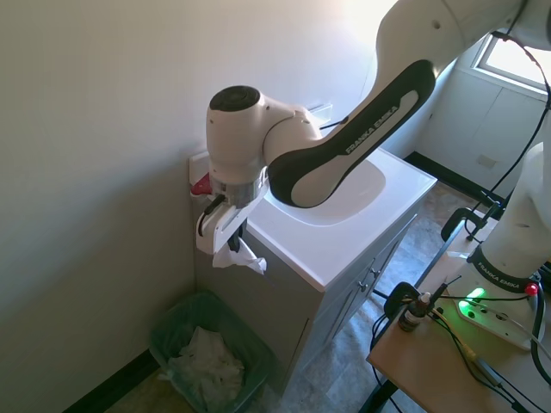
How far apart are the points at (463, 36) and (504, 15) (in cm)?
5.6
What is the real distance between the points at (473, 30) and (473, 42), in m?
0.020
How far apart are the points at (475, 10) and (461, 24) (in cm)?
1.9
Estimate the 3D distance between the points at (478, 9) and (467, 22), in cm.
1.7
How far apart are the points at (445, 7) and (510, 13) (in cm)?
10.3
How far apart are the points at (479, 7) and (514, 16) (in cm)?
7.7
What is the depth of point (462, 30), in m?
0.414
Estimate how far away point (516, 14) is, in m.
0.435
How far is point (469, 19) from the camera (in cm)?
40.7
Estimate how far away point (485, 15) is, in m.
0.407
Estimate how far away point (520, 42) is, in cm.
47.2
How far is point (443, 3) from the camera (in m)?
0.405
